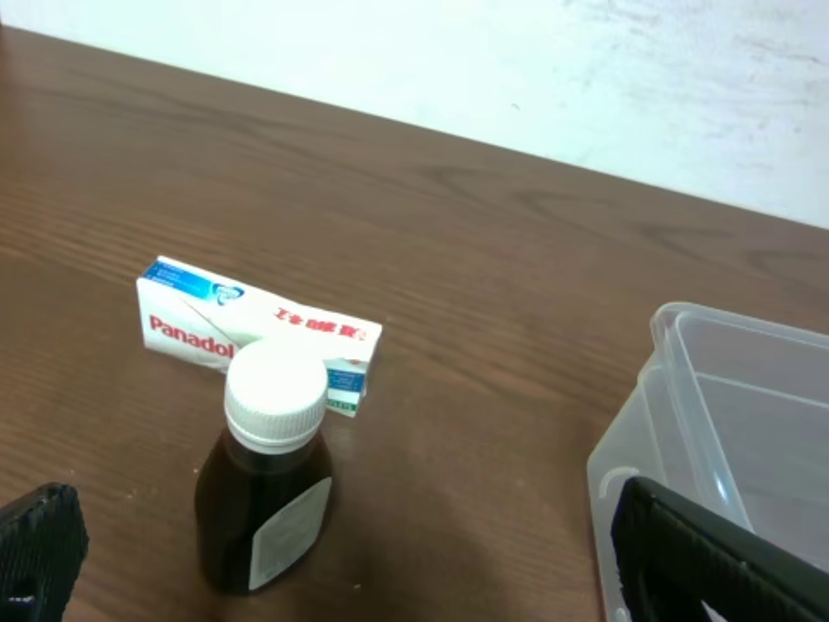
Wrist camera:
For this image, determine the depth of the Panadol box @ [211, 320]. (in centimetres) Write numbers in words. Twenty-eight centimetres.
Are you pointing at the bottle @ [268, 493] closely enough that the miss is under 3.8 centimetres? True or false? False.
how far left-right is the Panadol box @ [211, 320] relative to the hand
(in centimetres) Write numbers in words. Six centimetres to the left.
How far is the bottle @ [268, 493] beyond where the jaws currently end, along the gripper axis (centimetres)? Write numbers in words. Six centimetres.
